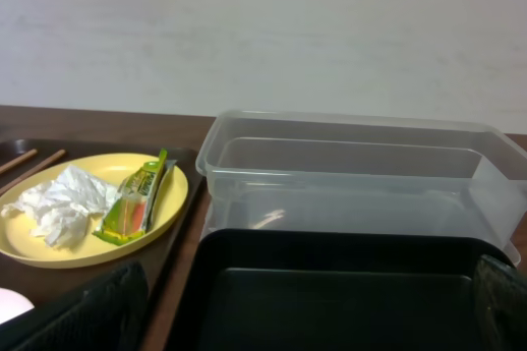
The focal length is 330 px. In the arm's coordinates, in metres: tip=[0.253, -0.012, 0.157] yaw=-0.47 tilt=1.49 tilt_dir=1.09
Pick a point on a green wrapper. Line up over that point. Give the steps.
Green wrapper: pixel (137, 200)
Going straight down, the gripper lands: below the image
Error right in the image ≈ -0.169 m
Error up in the image ≈ 0.219 m
Image right, in the arm's axes = (cos(yaw), sin(yaw)) = (cos(-0.47), sin(-0.47)) = (0.892, -0.453)
Image up, in the arm's axes = (-sin(yaw), cos(yaw)) = (0.453, 0.892)
Move = error right × image right + error up × image up = -0.169 × (0.892, -0.453) + 0.219 × (0.453, 0.892) = (-0.052, 0.272) m
Goal = tip + move = (0.253, -0.012) + (-0.052, 0.272) = (0.201, 0.260) m
Distance to move = √((-0.052)² + 0.272²) = 0.277 m
Lined up before moving (within 0.02 m)? 0.277 ≥ 0.02, so no
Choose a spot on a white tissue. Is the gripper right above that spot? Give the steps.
White tissue: pixel (66, 208)
Going straight down, the gripper lands: below the image
Error right in the image ≈ -0.227 m
Error up in the image ≈ 0.195 m
Image right, in the arm's axes = (cos(yaw), sin(yaw)) = (cos(-0.47), sin(-0.47)) = (0.892, -0.453)
Image up, in the arm's axes = (-sin(yaw), cos(yaw)) = (0.453, 0.892)
Move = error right × image right + error up × image up = -0.227 × (0.892, -0.453) + 0.195 × (0.453, 0.892) = (-0.114, 0.277) m
Goal = tip + move = (0.253, -0.012) + (-0.114, 0.277) = (0.139, 0.265) m
Distance to move = √((-0.114)² + 0.277²) = 0.300 m
Lined up (within 0.02 m)? 0.300 ≥ 0.02, so no
